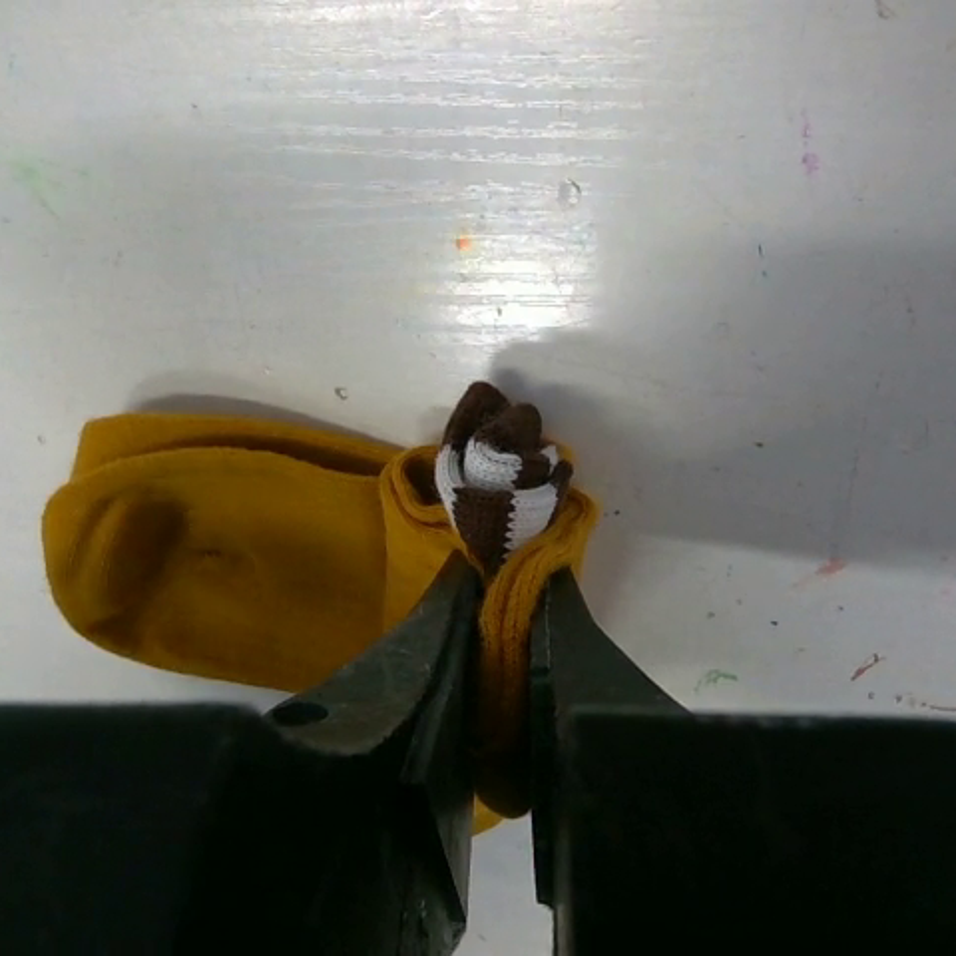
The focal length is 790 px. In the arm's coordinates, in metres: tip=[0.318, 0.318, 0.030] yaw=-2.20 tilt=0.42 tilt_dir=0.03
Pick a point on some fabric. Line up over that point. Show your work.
Fabric: pixel (220, 546)
Going straight down, the gripper lands at: (538, 516)
Offset right in the image ≈ -0.073 m
Offset up in the image ≈ -0.014 m
Image right, in the arm's axes = (cos(yaw), sin(yaw)) = (cos(-2.20), sin(-2.20)) = (-0.589, -0.808)
Image up, in the arm's axes = (-sin(yaw), cos(yaw)) = (0.808, -0.589)
Move = offset right * image right + offset up * image up = -0.073 * (-0.589, -0.808) + (-0.014) * (0.808, -0.589) = (0.032, 0.067) m
New position = tip + move = (0.318, 0.318) + (0.032, 0.067) = (0.350, 0.385) m
Length of the move = sqrt(0.032^2 + 0.067^2) = 0.074 m
Lined up before the move (within 0.02 m)? 0.074 >= 0.02, so no
